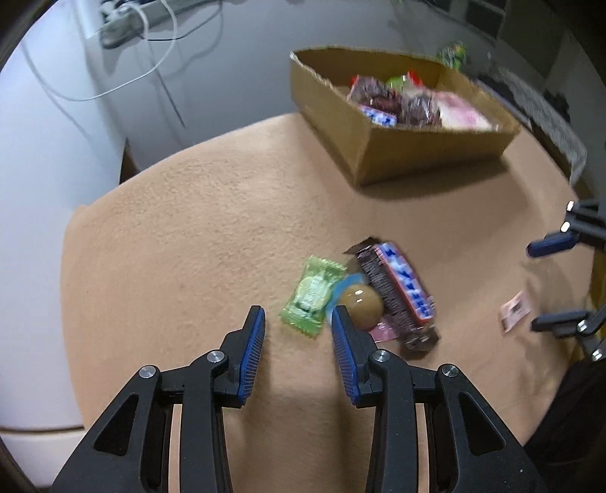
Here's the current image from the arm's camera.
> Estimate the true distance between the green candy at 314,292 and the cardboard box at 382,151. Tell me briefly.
Roughly 101 mm in a straight line.
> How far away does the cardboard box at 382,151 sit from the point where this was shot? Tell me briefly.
Depth: 137 mm.
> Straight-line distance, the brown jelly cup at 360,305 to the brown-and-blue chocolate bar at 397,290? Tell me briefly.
Best guess: 22 mm.
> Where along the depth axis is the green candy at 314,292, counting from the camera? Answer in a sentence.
I'd say 136 mm.
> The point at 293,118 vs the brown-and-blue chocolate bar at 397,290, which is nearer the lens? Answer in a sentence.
That would be the brown-and-blue chocolate bar at 397,290.
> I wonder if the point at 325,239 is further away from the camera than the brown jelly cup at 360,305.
yes
